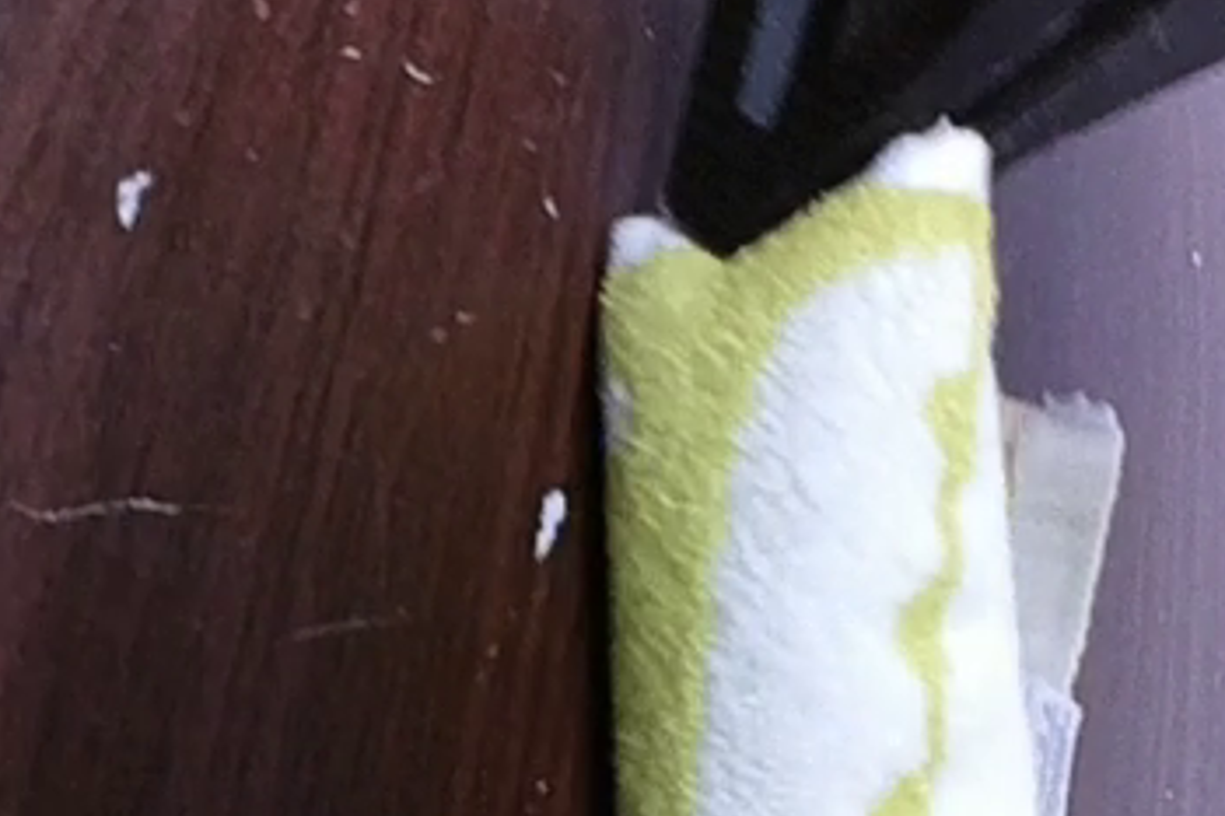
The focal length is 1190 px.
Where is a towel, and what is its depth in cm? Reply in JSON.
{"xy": [831, 807], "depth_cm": 12.1}
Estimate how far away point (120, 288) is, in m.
0.115
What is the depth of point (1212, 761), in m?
0.301
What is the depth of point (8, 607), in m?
0.108
